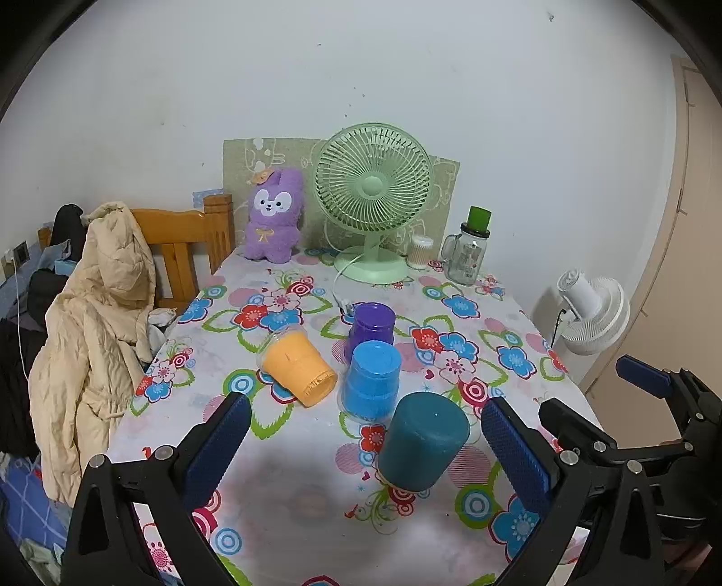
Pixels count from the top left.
comparing the purple plush toy and the blue cup seen at (369, 389), the one that's actually smaller is the blue cup.
In image terms, the vertical direction the purple cup seen at (374, 320) must move to reach the green desk fan is up.
the depth move for the purple plush toy to reach the orange cup seen at (289, 357), relative to the camera, is closer
Sliding the orange cup seen at (289, 357) over to the green desk fan would move it in the image in this vertical direction: up.
Vertical direction of the purple plush toy from the blue cup seen at (369, 389) in the frame: up
Judged by distance to the camera, the purple cup seen at (374, 320) versus the purple plush toy is closer.
the blue cup seen at (369, 389) is the destination; in depth from the camera, the purple plush toy goes closer
